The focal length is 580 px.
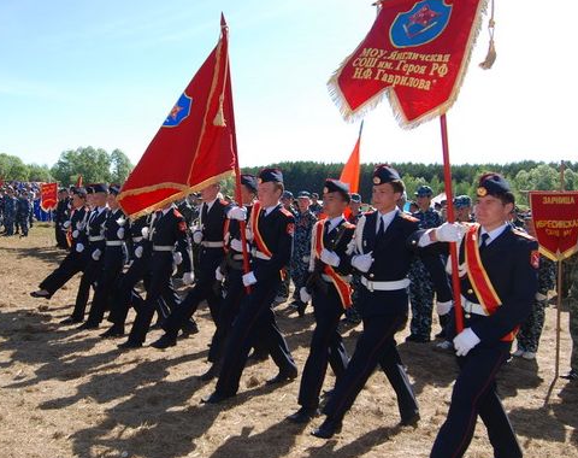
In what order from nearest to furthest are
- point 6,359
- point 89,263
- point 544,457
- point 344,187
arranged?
point 544,457
point 344,187
point 6,359
point 89,263

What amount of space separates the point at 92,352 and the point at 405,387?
4.62 m

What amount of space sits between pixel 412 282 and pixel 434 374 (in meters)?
2.19

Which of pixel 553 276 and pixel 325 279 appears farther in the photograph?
pixel 553 276

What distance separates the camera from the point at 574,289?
7081mm

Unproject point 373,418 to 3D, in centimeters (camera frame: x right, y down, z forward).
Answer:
(83, 186, 568)

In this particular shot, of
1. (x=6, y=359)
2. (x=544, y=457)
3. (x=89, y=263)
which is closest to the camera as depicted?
(x=544, y=457)

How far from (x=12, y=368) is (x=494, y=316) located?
5909 millimetres

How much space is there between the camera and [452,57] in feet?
15.5

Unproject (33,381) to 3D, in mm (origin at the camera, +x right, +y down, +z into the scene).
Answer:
(-2901, 1730, 6795)

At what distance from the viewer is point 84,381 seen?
6859 millimetres

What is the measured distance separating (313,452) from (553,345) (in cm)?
596

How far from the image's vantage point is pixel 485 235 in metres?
4.24

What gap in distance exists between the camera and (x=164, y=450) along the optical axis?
16.2 feet

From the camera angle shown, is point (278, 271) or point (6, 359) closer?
point (278, 271)

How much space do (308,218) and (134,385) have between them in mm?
6679

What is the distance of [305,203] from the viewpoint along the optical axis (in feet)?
42.0

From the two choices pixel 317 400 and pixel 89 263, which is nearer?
pixel 317 400

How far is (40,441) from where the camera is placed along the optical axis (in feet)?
16.7

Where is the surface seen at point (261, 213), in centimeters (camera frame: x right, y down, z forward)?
(-29, -16, 635)

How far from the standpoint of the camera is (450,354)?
8.33 metres

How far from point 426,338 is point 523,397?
2693mm

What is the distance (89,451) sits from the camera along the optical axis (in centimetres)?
490
